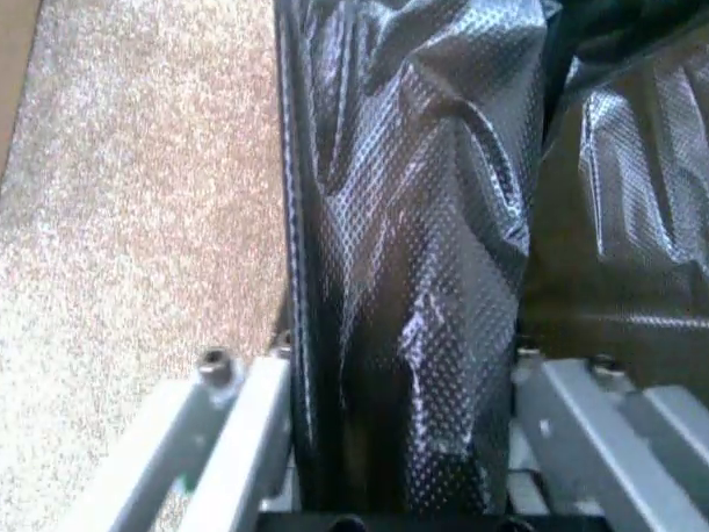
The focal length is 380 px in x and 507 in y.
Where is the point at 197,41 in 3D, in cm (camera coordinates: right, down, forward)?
(-13.3, -14.3, 31.5)

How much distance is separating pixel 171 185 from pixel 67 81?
9.2cm

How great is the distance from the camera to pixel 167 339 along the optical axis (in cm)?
28.9

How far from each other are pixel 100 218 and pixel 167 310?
7.2cm

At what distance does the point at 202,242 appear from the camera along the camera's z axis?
304 mm

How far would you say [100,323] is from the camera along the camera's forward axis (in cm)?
27.6

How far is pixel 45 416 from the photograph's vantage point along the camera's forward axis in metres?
0.261

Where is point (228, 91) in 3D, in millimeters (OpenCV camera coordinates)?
(-108, -113, 321)

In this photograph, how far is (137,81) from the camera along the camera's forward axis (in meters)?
0.298

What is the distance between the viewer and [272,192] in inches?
12.85

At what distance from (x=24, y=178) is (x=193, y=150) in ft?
0.379

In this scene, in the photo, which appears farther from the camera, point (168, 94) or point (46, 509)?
point (168, 94)

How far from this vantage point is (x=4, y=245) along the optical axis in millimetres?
261

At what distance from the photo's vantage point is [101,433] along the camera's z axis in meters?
0.270

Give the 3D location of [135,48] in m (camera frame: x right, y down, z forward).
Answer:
(-0.177, -0.132, 0.299)

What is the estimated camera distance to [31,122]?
272 mm

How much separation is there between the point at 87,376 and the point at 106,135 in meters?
0.137

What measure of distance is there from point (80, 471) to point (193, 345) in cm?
9.7

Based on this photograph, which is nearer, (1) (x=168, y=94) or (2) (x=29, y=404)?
(2) (x=29, y=404)

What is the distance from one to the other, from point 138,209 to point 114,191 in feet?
0.065
